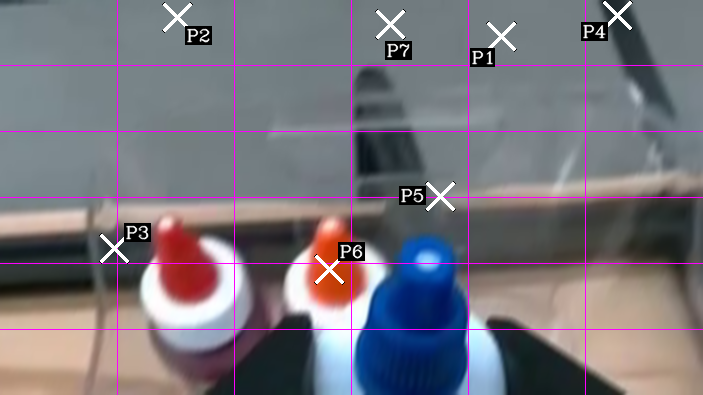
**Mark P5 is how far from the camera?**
276 mm

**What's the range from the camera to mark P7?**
1682 mm

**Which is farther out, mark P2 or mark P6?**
Mark P2

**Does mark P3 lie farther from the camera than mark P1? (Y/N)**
N

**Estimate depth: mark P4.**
1703 mm

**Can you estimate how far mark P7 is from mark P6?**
1583 mm

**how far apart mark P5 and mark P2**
1582 mm

